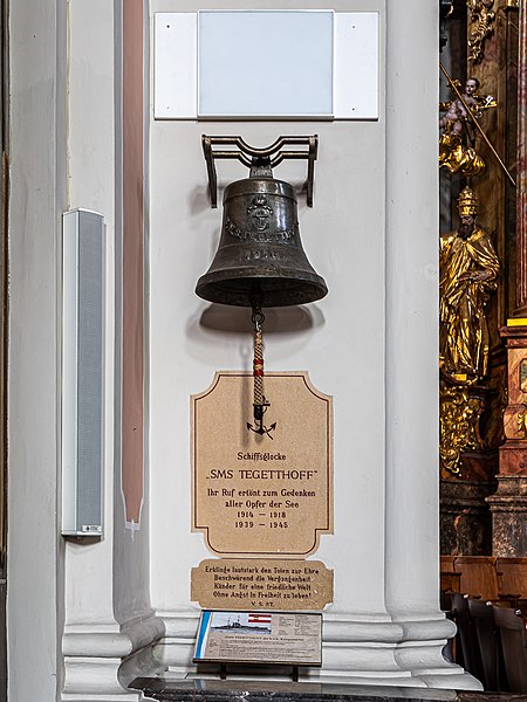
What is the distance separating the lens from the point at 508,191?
1081 cm

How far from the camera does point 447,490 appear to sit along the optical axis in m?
10.2

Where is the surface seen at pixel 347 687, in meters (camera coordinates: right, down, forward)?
(0.28, 1.14, 4.56)

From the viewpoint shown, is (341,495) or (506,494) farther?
(506,494)

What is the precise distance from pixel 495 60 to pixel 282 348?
21.6 feet

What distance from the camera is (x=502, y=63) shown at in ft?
35.7

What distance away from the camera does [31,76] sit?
4.41 metres

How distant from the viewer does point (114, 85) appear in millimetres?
4547

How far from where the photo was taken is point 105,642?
429 centimetres

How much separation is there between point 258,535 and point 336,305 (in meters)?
0.90

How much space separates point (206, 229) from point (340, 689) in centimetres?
176

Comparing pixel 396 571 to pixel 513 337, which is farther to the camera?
pixel 513 337

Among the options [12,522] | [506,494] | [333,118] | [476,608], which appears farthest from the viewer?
[506,494]

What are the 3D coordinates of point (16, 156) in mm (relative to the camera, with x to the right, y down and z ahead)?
(-802, -634, 4387)

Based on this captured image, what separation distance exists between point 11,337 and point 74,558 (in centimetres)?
74

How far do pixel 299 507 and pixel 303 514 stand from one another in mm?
31

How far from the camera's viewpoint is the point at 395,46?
16.8ft

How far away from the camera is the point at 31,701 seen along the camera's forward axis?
13.8ft

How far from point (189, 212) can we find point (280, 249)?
1.90 feet

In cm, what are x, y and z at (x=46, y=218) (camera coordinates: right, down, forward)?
(-70, -43, 434)

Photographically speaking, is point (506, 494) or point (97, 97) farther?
point (506, 494)

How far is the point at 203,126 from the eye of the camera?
16.8ft

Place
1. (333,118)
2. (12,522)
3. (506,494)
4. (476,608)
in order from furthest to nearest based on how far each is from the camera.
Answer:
(506,494) → (476,608) → (333,118) → (12,522)
